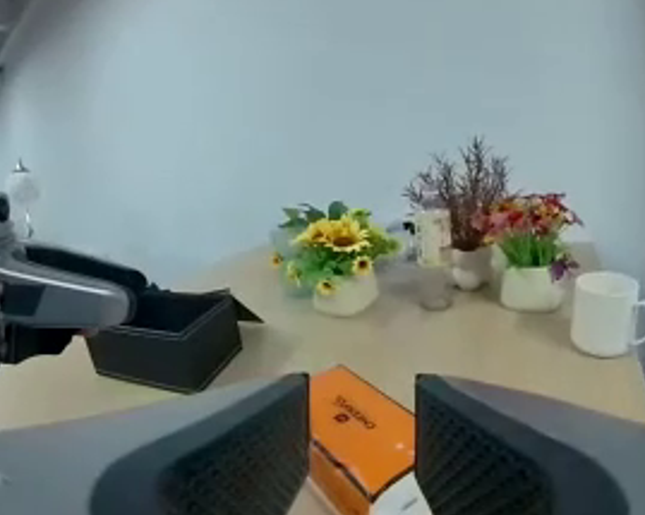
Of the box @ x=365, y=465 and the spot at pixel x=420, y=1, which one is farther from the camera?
The spot at pixel x=420, y=1.
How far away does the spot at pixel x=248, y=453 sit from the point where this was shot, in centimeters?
8.6 cm.
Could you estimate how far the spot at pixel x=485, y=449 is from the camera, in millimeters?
80 mm.
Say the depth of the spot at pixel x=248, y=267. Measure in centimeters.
100.9 cm.
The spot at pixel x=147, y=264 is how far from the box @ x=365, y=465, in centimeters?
205.2 cm.
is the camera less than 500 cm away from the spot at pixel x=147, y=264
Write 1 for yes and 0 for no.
1
